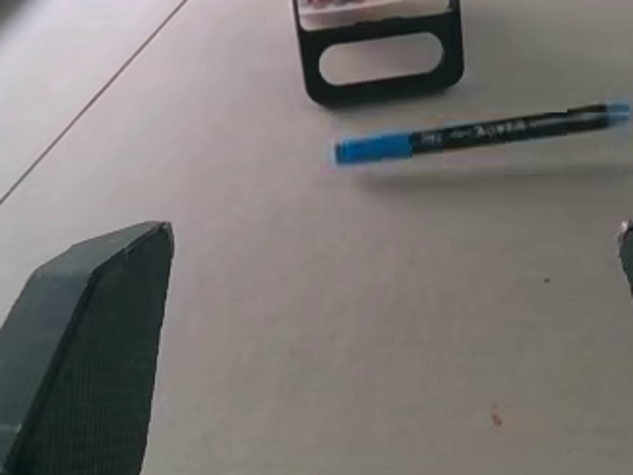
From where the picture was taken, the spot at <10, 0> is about forty-nine centimetres away.
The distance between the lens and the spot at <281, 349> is twenty-six centimetres.
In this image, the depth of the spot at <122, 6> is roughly forty-eight centimetres.
